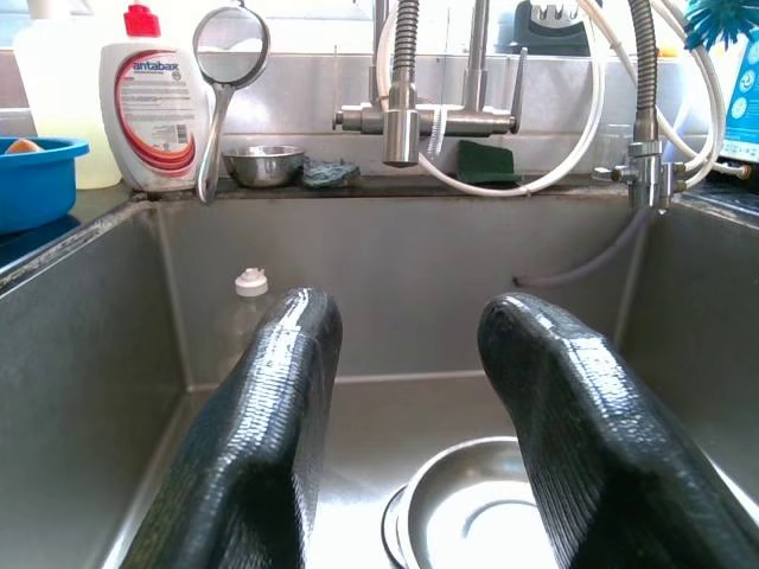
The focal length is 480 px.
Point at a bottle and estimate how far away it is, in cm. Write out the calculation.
Location: (154, 100)
Edge pixels: (101, 102), (206, 89)
Apparent size = √((206 − 101)² + (102 − 89)²) = 106 px
Physical size ≈ 9.1 cm
Depth = focal length × physical size ÷ apparent size = 480 × 9.1 ÷ 106 = 41.2 cm
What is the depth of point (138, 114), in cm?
42.9
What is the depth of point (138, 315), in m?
0.416
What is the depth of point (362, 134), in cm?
50.2
